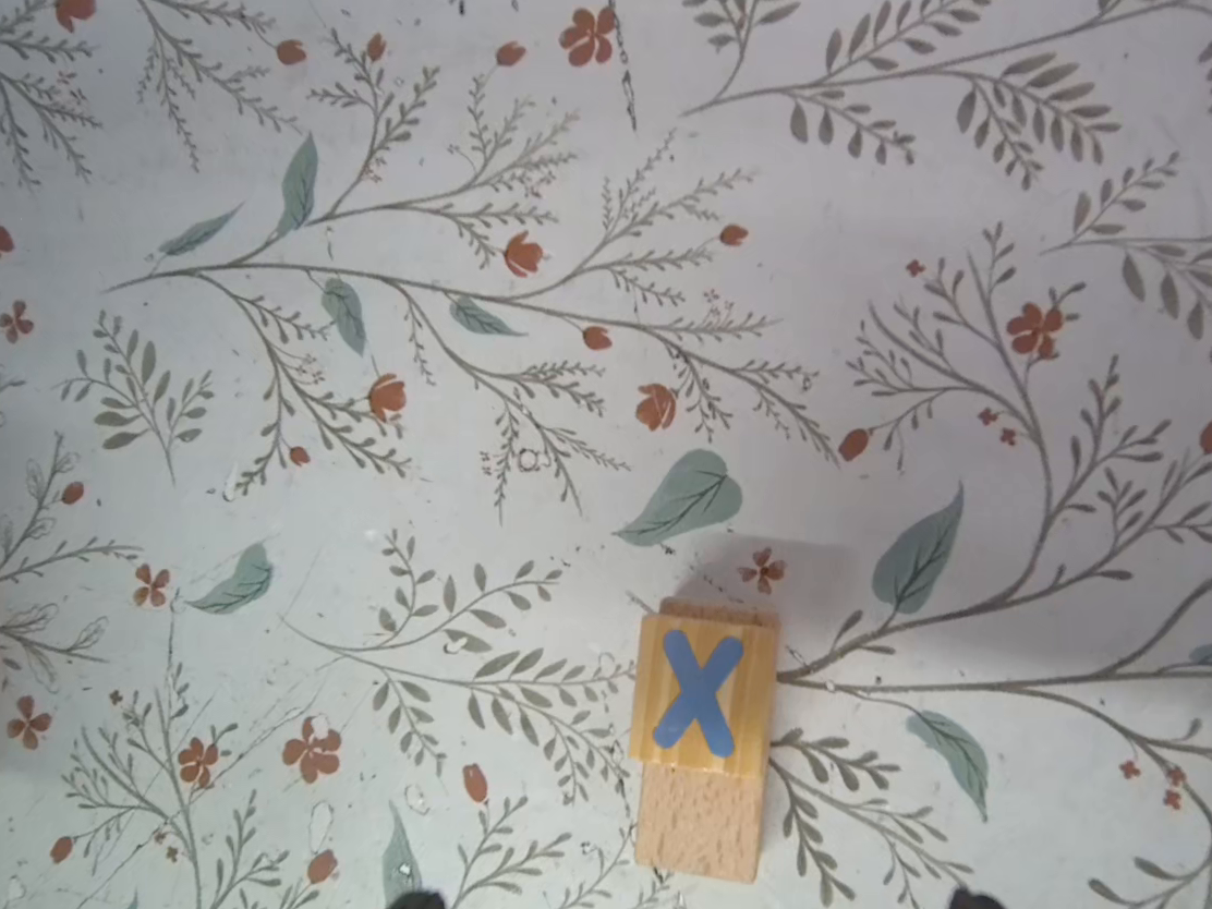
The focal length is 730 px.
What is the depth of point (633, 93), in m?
0.20
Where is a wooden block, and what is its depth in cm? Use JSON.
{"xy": [701, 813], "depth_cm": 17.1}
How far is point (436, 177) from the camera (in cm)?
20.9
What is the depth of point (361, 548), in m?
0.20
